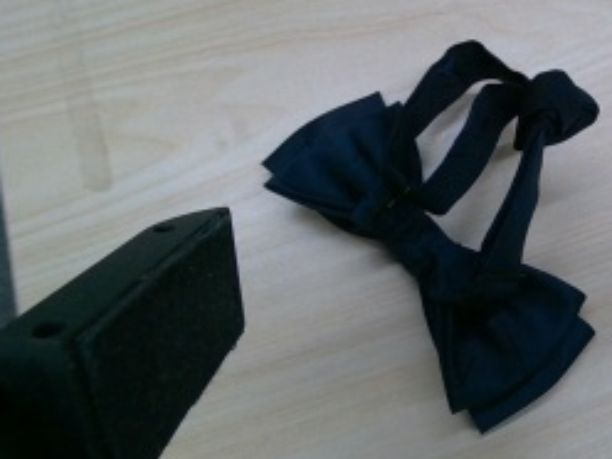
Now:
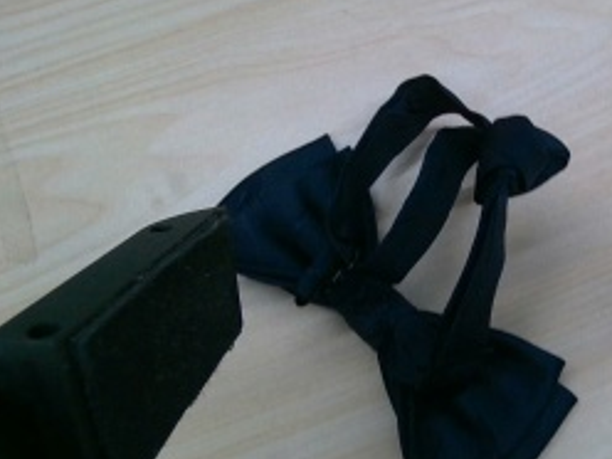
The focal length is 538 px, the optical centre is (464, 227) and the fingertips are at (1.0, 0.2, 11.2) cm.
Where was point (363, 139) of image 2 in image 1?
[413, 95]
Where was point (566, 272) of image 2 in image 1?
[588, 223]
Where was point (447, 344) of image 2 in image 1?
[486, 268]
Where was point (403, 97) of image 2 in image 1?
[451, 59]
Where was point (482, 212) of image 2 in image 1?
[521, 157]
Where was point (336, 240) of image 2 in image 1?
[387, 179]
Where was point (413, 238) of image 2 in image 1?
[456, 178]
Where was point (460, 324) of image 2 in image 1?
[496, 254]
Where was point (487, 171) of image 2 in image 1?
[530, 115]
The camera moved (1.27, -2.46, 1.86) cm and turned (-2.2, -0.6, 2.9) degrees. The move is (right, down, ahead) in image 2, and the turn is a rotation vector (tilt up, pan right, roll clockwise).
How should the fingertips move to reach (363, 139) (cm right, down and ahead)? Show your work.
Match in image 1: (413, 95)
Lens distortion: small
Corrected for the turn = (413, 95) rotated by (2.2, 0.6, -2.9) degrees = (411, 76)
Disparity in y = 76 - 139 = -63 px
Pixels from centre = 76 - 227 = -151 px
Depth = (focal length * move down - pixels from centre * move ahead) / disparity = (538 * (-2.46) - (-151) * 1.86) / (-63) = (-1323.48 - (-280.86)) / (-63) = -1042.62 / (-63) = 16.5 cm
Right of the camera = (x - centre x) * depth / focal length = (363 - 464) * 16.5 / 538 = -3.1 cm
Down from the camera = (y - centre y) * depth / focal length = (139 - 227) * 16.5 / 538 = -2.7 cm
Offset = (right, down, depth) - fingertips = (-3.1, -2.7, 16.5) - (1.0, 0.2, 11.2) = (-4.1, -2.9, 5.3) cm
If I closed now, would that point be between the fingertips? no
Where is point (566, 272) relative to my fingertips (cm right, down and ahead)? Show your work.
Match in image 1: (588, 223)
Lens distortion: small
Corrected for the turn = (588, 223) rotated by (2.2, 0.6, -2.9) degrees = (593, 196)
Disparity in y = 196 - 272 = -76 px
Pixels from centre = 196 - 227 = -31 px
Depth = (focal length * move down - pixels from centre * move ahead) / disparity = (538 * (-2.46) - (-31) * 1.86) / (-76) = (-1323.48 - (-57.66)) / (-76) = -1265.82 / (-76) = 16.7 cm
Right of the camera = (x - centre x) * depth / focal length = (566 - 464) * 16.7 / 538 = 3.2 cm
Down from the camera = (y - centre y) * depth / focal length = (272 - 227) * 16.7 / 538 = 1.4 cm
Offset = (right, down, depth) - fingertips = (3.2, 1.4, 16.7) - (1.0, 0.2, 11.2) = (2.2, 1.2, 5.5) cm
If I closed now, would that point be between the fingertips? no
